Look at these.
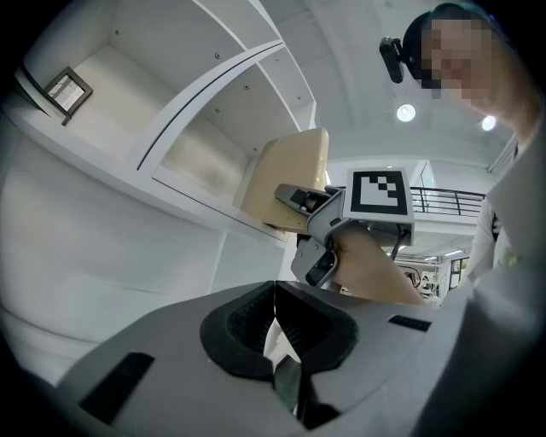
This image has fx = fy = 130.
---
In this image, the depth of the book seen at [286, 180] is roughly 9.0 inches.
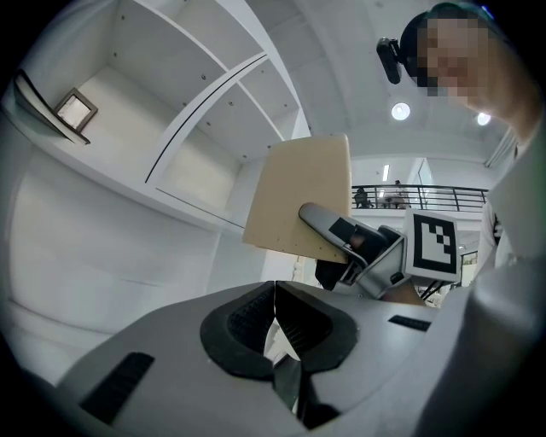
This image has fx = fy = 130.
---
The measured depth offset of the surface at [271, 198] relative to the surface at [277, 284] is 4.4 inches.
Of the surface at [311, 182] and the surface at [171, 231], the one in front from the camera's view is the surface at [311, 182].
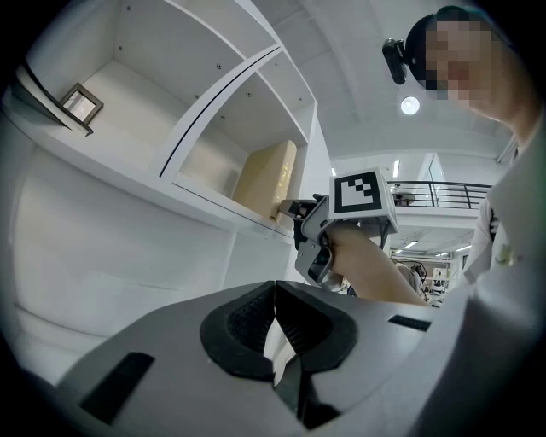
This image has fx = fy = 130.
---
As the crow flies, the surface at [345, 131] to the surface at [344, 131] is 1.1 inches.
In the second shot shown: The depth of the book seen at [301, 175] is 8.0 inches.
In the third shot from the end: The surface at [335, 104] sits 114.2 inches from the camera.
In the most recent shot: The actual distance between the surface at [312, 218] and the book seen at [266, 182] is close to 7.2 inches.
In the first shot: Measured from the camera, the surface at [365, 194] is 4.2 inches away.
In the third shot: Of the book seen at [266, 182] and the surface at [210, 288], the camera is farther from the surface at [210, 288].
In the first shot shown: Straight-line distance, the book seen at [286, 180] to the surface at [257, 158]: 12.0 inches.
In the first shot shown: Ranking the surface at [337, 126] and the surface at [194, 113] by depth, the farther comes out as the surface at [337, 126].
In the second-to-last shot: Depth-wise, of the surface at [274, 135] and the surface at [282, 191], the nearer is the surface at [282, 191].
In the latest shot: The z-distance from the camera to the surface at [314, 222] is 6.0 inches.
